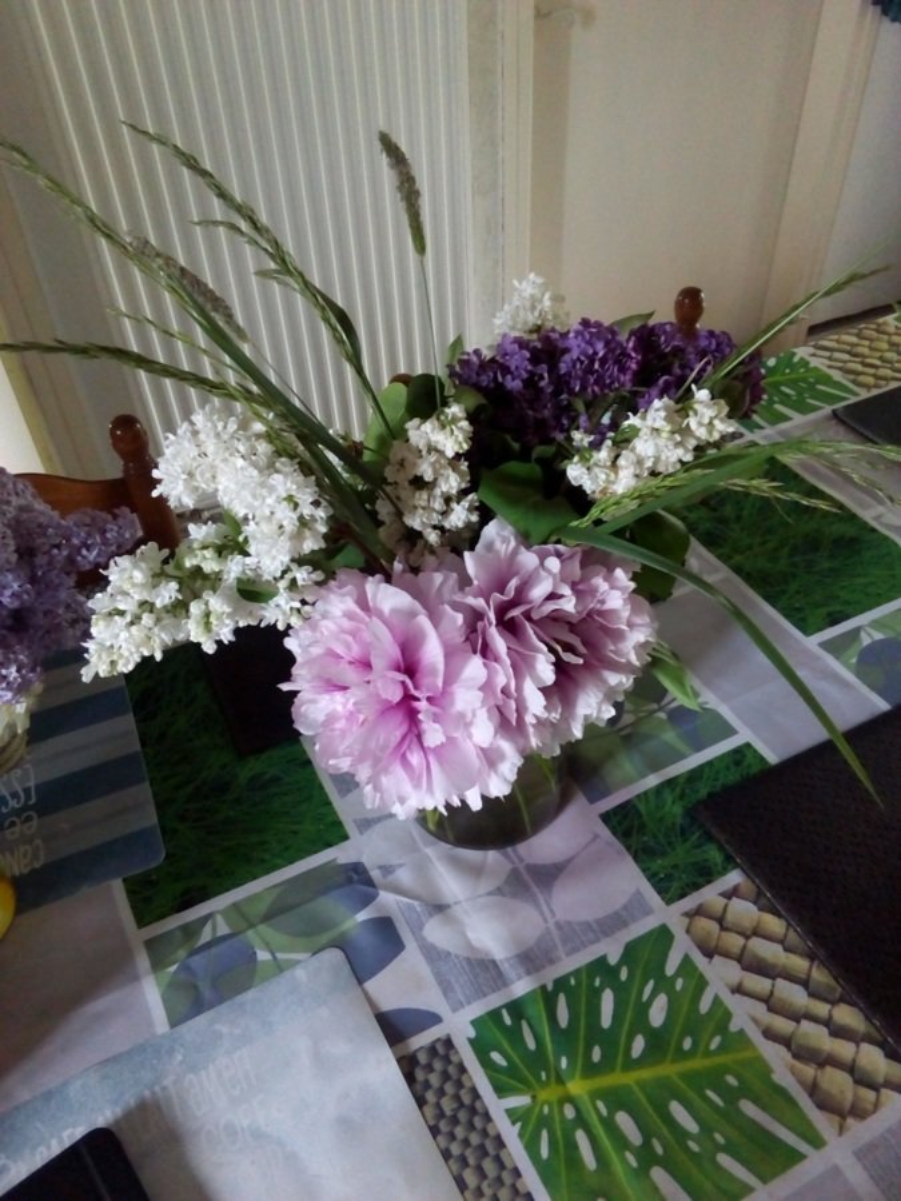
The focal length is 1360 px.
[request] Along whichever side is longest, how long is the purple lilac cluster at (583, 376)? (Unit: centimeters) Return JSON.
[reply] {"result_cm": 17.3}
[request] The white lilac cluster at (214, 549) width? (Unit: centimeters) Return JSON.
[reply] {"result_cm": 15.6}
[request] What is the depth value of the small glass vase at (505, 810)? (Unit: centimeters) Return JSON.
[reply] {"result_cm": 97.3}
